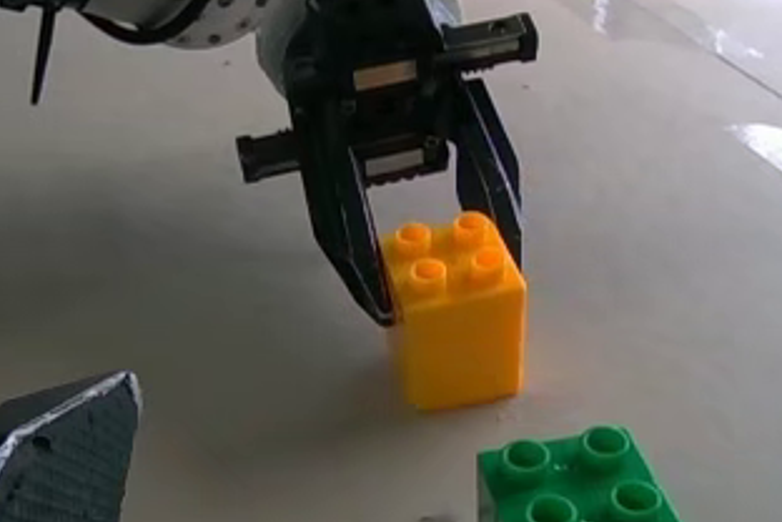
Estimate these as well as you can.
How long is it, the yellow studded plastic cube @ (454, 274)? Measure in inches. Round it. In the real world, the longest dimension of the yellow studded plastic cube @ (454, 274) is about 2 inches.
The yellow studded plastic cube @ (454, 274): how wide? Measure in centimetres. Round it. To fit around the yellow studded plastic cube @ (454, 274), the fingers should spread 3 centimetres.
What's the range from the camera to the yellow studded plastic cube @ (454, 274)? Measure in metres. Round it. From the viewpoint of this photo, the yellow studded plastic cube @ (454, 274) is 0.25 metres away.
